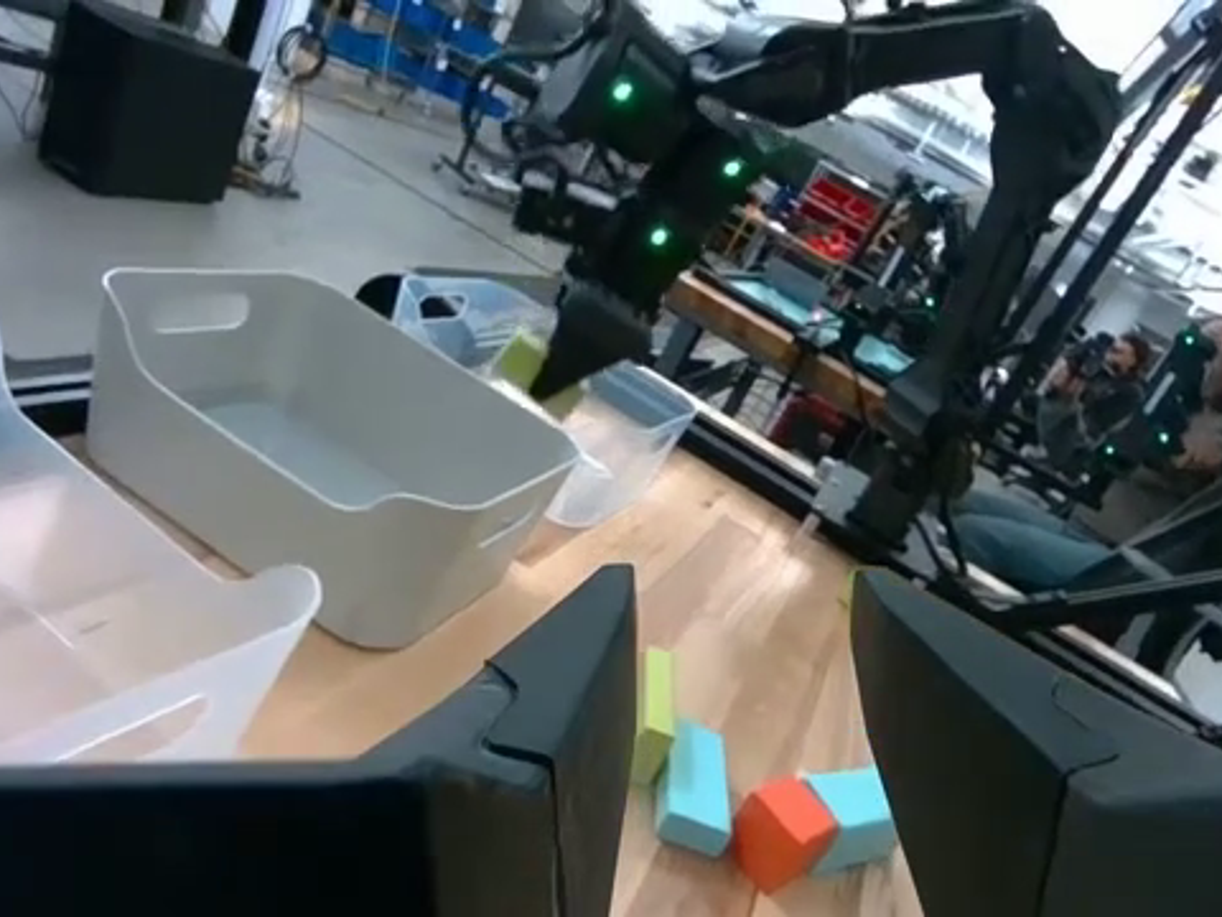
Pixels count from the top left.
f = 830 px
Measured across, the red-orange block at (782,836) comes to 0.043 m.
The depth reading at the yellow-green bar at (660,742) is 0.348 m.
